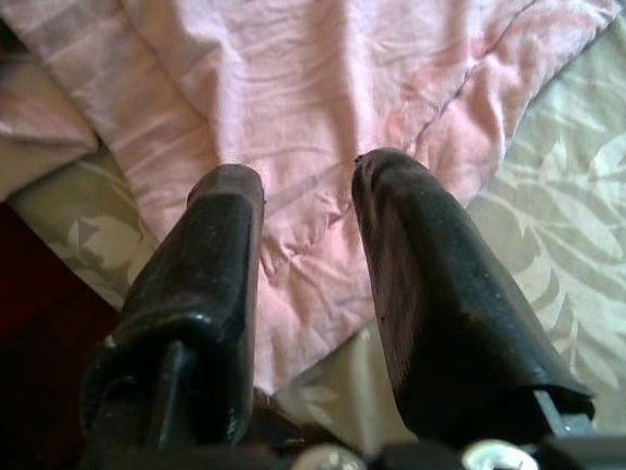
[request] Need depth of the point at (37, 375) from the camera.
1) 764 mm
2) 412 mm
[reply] 1)
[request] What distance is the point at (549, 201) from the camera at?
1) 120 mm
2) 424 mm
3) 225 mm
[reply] 3)
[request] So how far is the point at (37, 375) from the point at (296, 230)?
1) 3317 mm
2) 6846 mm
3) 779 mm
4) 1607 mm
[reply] 3)
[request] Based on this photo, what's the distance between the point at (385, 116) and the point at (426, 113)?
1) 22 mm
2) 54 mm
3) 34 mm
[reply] 1)
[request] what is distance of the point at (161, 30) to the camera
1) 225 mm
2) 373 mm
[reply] 1)
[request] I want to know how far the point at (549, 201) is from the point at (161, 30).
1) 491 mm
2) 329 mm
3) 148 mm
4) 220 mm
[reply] 4)
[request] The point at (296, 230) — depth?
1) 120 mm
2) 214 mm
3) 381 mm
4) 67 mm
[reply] 2)
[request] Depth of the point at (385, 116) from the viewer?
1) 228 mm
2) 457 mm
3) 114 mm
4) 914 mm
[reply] 1)
